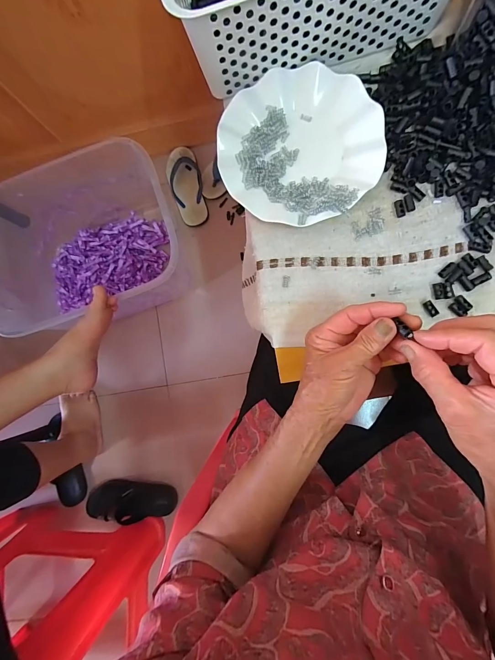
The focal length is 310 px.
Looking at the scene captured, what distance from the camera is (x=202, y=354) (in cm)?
88.3

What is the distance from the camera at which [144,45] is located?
2.038 ft

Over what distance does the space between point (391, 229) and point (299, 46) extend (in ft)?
0.723

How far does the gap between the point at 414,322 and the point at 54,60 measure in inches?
31.94

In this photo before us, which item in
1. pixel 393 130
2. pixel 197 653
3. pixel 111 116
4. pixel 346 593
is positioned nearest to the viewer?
pixel 197 653

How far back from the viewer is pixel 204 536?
1.076ft

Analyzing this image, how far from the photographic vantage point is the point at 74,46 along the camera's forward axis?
574mm

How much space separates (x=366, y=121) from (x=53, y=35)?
0.609 metres

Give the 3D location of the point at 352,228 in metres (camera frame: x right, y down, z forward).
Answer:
(0.121, -0.117, 0.354)

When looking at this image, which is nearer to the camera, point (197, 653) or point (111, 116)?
point (197, 653)

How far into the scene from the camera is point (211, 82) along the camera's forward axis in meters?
0.359

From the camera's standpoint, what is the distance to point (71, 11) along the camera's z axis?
52.2cm

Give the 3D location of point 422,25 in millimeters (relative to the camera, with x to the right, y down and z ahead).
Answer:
(192, -335, 337)

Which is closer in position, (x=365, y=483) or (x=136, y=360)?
(x=365, y=483)

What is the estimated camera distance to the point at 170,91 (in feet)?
2.399

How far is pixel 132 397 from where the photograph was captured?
0.844 m

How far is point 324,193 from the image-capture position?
347mm

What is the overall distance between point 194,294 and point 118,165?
0.421 m

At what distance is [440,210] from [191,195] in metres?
0.694

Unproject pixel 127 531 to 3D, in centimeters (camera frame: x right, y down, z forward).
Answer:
(-30.3, 50.7, 77.2)

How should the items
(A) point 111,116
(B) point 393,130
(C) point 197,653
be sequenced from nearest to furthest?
(C) point 197,653 < (B) point 393,130 < (A) point 111,116

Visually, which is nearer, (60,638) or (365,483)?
(365,483)

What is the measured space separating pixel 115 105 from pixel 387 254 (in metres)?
0.723
